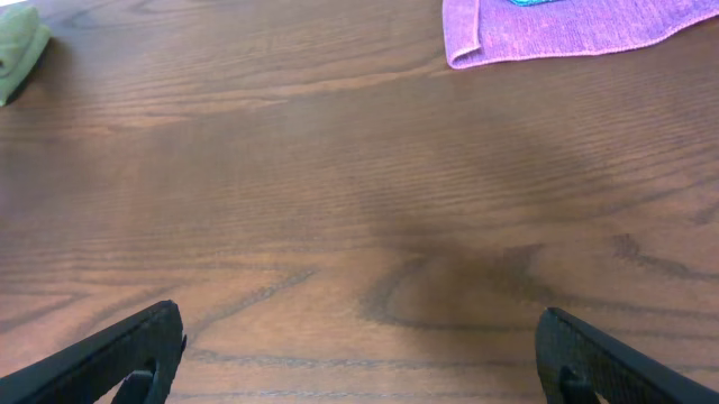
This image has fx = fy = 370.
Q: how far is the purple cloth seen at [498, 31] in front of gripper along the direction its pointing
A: approx. 31.3 centimeters
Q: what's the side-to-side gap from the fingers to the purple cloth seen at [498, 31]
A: right by 13.4 centimeters
